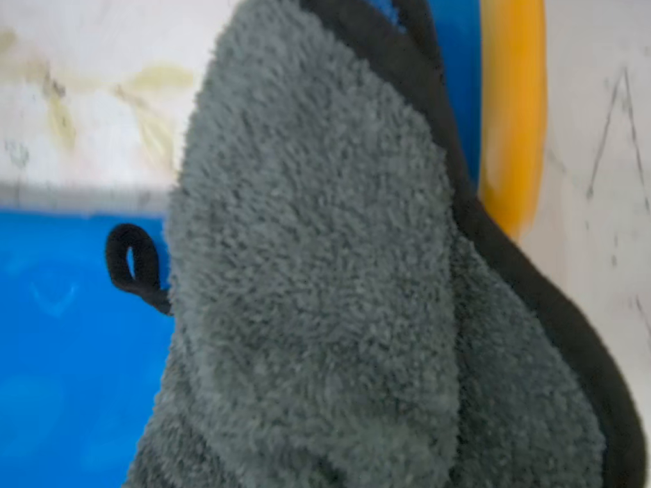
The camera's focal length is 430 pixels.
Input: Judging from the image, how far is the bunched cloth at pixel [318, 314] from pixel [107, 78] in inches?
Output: The distance from the bunched cloth at pixel [318, 314] to pixel [107, 78] is 6.6 in.
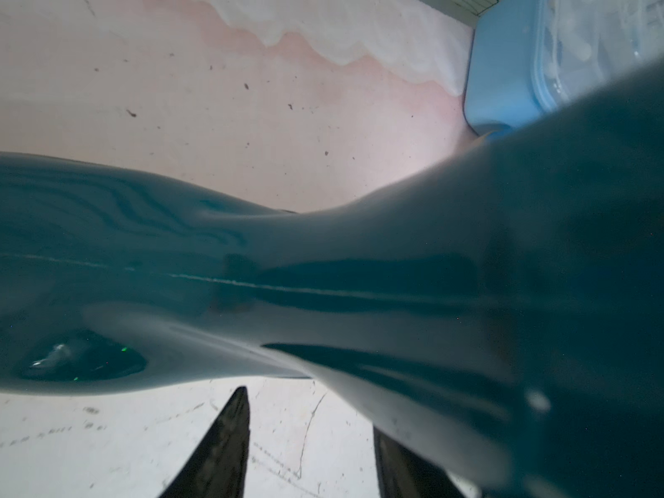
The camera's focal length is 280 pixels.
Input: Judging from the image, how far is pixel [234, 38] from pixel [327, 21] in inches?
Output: The distance from pixel [234, 38] to pixel [327, 21] is 3.1 in.
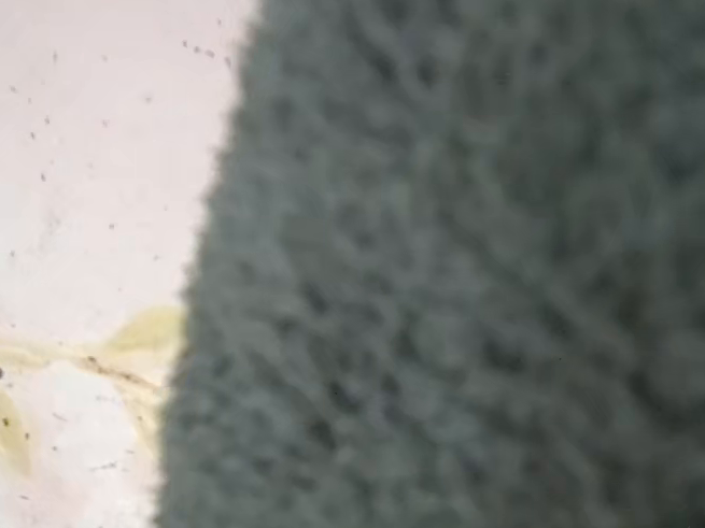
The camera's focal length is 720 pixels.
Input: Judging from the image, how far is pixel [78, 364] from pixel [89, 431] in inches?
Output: The distance from pixel [78, 364] to pixel [89, 431] is 0.7 in.
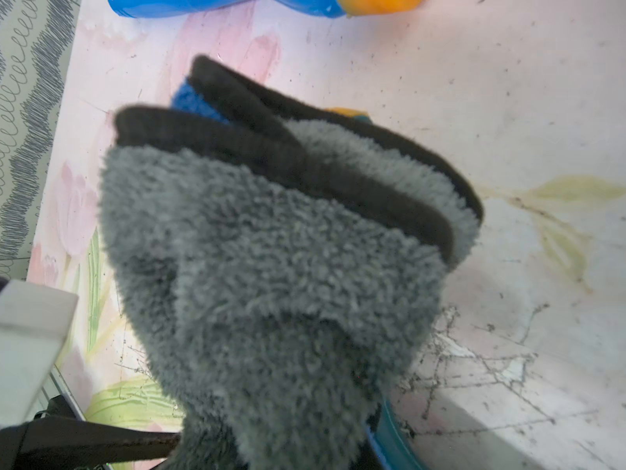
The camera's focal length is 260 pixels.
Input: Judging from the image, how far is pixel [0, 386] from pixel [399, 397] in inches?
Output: The distance from pixel [0, 386] to pixel [399, 397] is 6.2 in.
